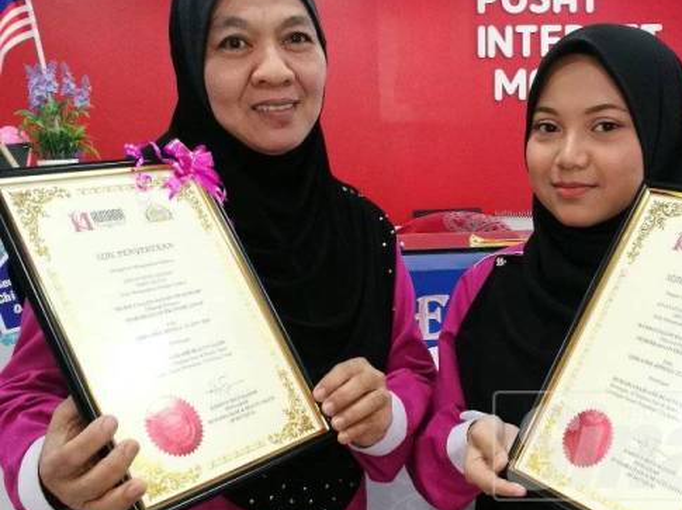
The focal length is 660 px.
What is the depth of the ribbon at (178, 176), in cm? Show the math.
Opposite edges: (125, 145), (225, 200)
Real size ~ 11.5 cm
Size in pixels = sqrt((225 - 125)**2 + (200 - 145)**2) = 114 px
Depth = focal length * real size / size in pixels = 660 * 11.5 / 114 = 66.6 cm
